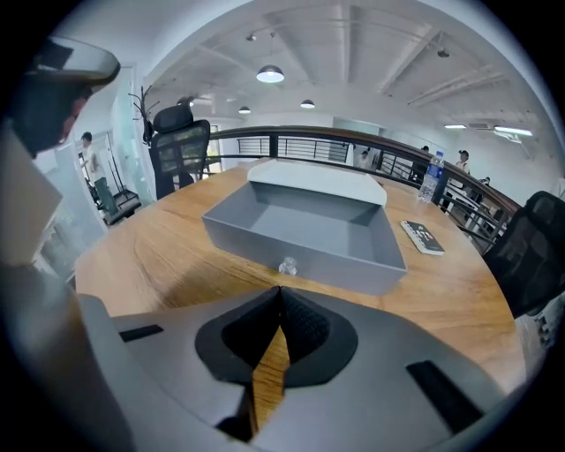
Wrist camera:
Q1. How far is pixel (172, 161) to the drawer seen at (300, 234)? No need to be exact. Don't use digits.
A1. Eighty-eight centimetres

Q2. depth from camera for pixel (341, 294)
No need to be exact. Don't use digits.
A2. Fourteen centimetres

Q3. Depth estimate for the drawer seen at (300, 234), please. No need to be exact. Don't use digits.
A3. Twenty-one centimetres

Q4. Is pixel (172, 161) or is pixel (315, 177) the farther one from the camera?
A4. Pixel (172, 161)

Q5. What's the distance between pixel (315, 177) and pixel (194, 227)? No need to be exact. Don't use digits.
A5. Twenty-five centimetres

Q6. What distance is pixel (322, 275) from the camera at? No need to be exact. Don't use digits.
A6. Fourteen centimetres

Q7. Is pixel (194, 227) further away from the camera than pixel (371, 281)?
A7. Yep

